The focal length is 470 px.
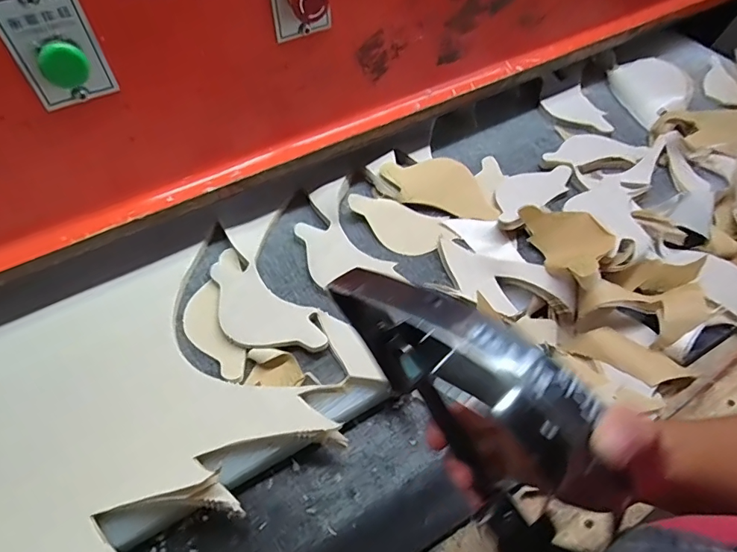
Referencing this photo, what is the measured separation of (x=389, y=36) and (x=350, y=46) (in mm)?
50

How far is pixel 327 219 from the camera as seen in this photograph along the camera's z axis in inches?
23.37

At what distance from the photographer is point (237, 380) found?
47.9 cm

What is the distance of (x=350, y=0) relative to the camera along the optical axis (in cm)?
46.6

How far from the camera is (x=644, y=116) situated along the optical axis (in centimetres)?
72.6

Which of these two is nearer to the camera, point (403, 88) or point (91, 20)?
point (91, 20)

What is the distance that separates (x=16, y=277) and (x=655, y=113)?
86.6cm

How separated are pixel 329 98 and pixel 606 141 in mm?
420

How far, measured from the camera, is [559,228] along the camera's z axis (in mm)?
564

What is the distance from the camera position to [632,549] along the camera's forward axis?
0.751 feet

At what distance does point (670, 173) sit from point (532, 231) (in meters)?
0.25

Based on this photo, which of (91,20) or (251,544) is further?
(251,544)

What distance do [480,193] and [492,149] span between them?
0.361 feet

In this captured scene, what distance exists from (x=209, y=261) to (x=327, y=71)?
10.35 inches

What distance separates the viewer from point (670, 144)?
664mm

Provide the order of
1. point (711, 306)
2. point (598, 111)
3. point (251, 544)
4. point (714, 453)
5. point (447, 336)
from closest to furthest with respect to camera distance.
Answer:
point (447, 336)
point (714, 453)
point (251, 544)
point (711, 306)
point (598, 111)

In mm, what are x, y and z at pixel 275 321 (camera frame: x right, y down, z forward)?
(-102, 49, 514)

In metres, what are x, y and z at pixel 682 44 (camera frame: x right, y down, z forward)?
(0.519, -0.383, 0.777)

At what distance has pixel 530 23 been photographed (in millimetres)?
625

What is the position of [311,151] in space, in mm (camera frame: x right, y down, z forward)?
(-68, -148, 562)

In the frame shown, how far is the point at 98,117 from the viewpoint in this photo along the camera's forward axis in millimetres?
425

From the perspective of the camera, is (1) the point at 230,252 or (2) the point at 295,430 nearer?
(2) the point at 295,430

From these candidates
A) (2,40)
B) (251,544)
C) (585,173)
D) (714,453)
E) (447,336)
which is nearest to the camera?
(447,336)
